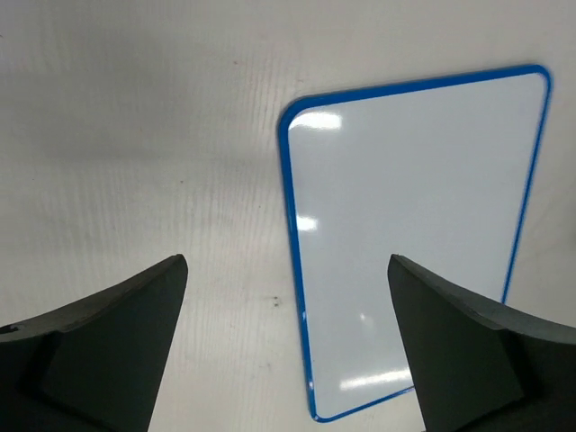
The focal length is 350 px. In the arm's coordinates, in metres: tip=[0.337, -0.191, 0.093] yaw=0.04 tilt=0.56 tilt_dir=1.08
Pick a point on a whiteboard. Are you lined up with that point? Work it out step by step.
Whiteboard: pixel (415, 170)
Spot straight below the gripper: (248, 198)
Offset right in the image: about 0.118 m
Offset up in the image: about 0.008 m
Image right, in the arm's axes = (cos(yaw), sin(yaw)) = (cos(0.04), sin(0.04)) = (0.999, 0.040)
Image up, in the arm's axes = (-sin(yaw), cos(yaw)) = (-0.040, 0.999)
Move = offset right * image right + offset up * image up = 0.118 * (0.999, 0.040) + 0.008 * (-0.040, 0.999) = (0.118, 0.013) m
New position = tip + move = (0.337, -0.191) + (0.118, 0.013) = (0.455, -0.178) m
Distance to move = sqrt(0.118^2 + 0.013^2) = 0.119 m
Lined up (within 0.02 m)? 0.119 >= 0.02, so no
